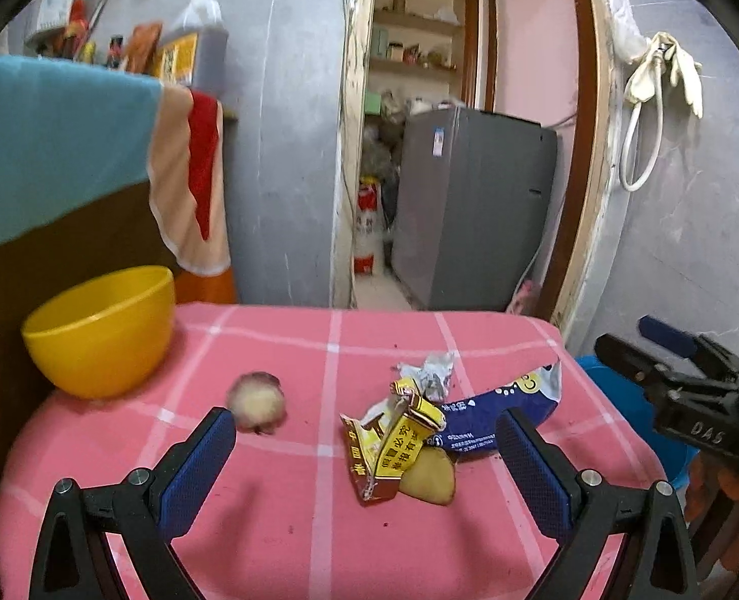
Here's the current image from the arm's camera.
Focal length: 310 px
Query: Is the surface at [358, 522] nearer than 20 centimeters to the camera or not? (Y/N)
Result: Y
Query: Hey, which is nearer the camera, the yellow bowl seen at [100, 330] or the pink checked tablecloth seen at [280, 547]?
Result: The pink checked tablecloth
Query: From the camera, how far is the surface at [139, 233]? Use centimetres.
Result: About 27.2 centimeters
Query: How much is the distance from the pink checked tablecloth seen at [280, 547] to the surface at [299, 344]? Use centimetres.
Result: About 16.9 centimeters
